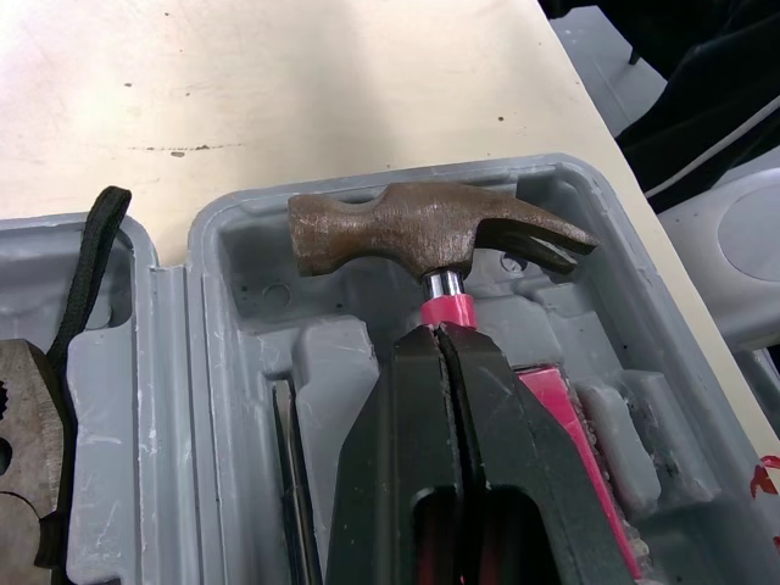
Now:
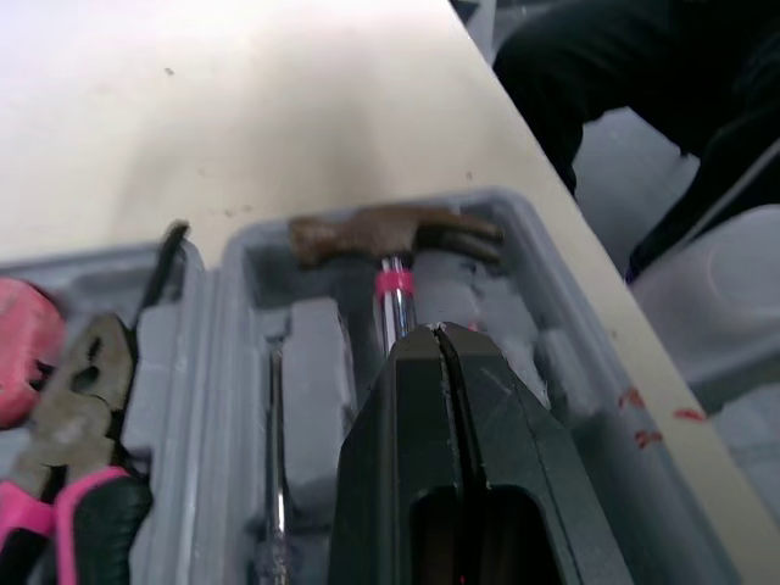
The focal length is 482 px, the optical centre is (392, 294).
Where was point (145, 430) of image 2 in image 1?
[105, 555]
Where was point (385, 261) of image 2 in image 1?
[436, 278]
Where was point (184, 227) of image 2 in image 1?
[124, 199]
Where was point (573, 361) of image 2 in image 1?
[682, 423]
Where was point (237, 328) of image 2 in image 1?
[226, 372]
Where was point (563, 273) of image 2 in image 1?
[659, 293]
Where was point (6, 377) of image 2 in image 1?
out of view
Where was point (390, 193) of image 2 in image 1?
[404, 140]
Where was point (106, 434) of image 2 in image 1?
[37, 560]
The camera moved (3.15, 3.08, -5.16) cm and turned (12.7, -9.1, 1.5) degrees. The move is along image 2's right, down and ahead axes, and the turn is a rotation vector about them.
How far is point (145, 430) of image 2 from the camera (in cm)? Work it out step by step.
Same point in image 1: (105, 555)
Lens distortion: small
With the camera's turn undone = (105, 555) rotated by (-12.7, 9.1, -1.5) degrees = (174, 691)
Shift in y = 691 - 430 = 261 px
Pixels from centre = 691 - 294 = 397 px
Depth = (focal length * move down - pixels from centre * move ahead) / shift = (482 * 3.08 - 397 * (-5.16)) / 261 = (1484.56 - (-2048.52)) / 261 = 3533.08 / 261 = 13.5 cm
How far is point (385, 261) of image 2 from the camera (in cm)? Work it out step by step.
Same point in image 1: (436, 278)
Lens distortion: small
With the camera's turn undone = (436, 278) rotated by (-12.7, 9.1, -1.5) degrees = (518, 385)
Shift in x = 518 - 385 = 133 px
Pixels from centre = 518 - 392 = 126 px
Depth = (focal length * move right - pixels from centre * move ahead) / shift = (482 * 3.15 - 126 * (-5.16)) / 133 = (1518.3 - (-650.16)) / 133 = 2168.46 / 133 = 16.3 cm
